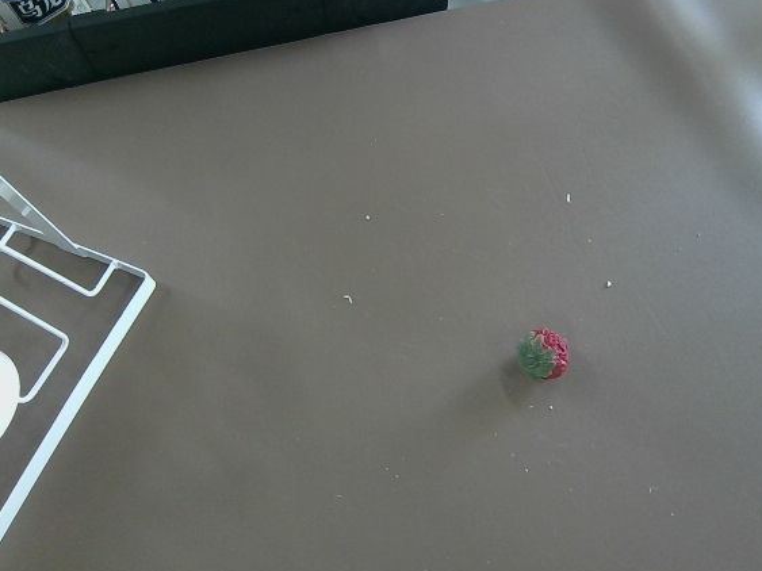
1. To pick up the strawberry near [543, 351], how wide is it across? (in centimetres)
2.9 cm
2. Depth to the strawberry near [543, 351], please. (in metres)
0.379 m
